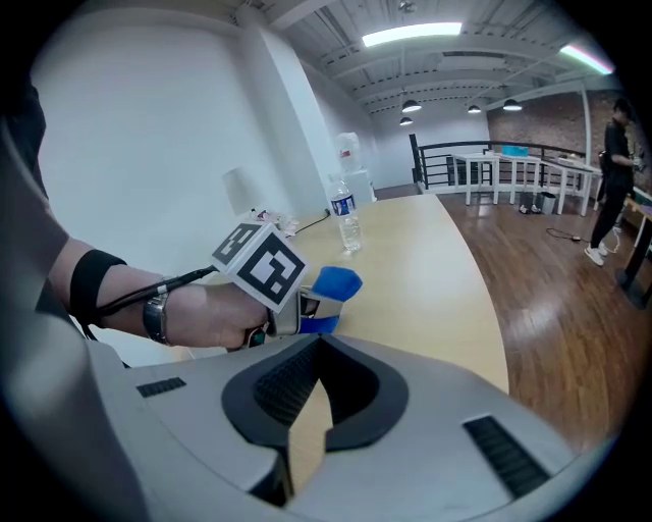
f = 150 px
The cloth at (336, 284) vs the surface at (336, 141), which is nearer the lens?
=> the cloth at (336, 284)
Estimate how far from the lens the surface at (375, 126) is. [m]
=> 4.056 meters
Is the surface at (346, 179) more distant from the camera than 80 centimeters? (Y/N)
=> Y
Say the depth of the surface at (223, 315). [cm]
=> 13.3 centimeters
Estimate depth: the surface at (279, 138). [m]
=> 1.055 meters
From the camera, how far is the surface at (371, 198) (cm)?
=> 182.5 centimeters
